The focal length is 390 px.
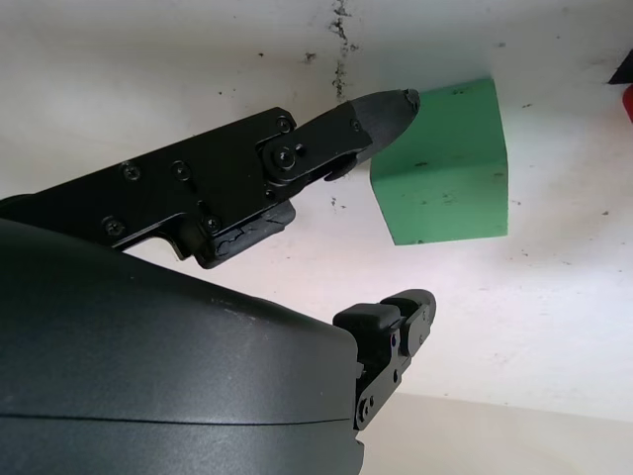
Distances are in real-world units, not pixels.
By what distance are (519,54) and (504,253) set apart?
5.67 inches

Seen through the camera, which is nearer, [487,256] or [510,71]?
[510,71]

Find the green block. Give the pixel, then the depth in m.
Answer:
(445, 168), 0.129 m

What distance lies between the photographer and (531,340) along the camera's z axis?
37.4 centimetres

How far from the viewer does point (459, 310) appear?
1.107 feet

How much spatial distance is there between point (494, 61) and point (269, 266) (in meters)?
0.217

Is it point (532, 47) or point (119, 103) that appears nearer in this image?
point (532, 47)

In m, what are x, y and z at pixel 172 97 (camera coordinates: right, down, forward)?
(-0.071, -0.065, 0.179)

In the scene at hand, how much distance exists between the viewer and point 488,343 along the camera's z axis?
0.396 m

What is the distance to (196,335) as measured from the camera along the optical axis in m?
0.061

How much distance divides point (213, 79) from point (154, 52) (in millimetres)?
25

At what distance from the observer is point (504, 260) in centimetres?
26.2

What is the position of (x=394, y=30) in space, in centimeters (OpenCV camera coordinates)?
(2.5, -7.6, 14.2)

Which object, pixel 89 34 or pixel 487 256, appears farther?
pixel 487 256

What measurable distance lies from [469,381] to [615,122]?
439 millimetres

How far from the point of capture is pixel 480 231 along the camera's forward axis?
0.491 feet

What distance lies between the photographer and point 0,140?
21.9 cm

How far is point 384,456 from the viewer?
73.2cm
